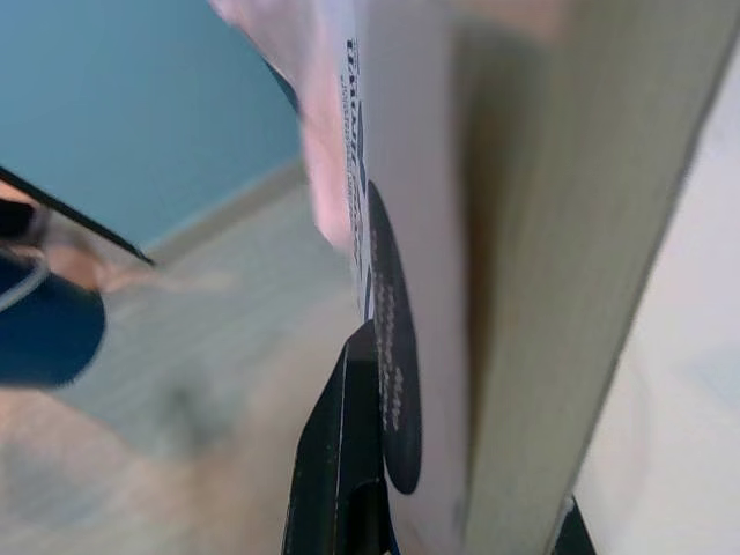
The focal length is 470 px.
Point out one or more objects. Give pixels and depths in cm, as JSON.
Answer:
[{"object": "book", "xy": [416, 231], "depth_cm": 5.1}]

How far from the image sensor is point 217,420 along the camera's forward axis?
0.87 meters

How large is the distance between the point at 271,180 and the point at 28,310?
20.35 inches

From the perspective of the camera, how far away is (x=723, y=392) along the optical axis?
216mm

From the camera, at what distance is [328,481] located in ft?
0.20

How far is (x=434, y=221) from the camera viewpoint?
1.84 inches

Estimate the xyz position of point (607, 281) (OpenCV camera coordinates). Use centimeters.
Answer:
(2.2, 0.1, 4.3)

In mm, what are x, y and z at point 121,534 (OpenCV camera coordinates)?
(-452, 481, 838)

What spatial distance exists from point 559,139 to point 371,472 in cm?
4.8

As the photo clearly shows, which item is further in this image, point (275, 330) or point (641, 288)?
point (275, 330)

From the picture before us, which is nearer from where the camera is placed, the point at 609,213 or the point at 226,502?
the point at 609,213

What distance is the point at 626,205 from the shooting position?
4.0 centimetres

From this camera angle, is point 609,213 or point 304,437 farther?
point 304,437

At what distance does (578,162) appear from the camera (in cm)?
3.8

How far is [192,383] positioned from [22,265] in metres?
0.39

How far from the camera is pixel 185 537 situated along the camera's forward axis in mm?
808

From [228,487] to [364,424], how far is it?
2.849 ft

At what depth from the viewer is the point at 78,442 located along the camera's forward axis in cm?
93.8
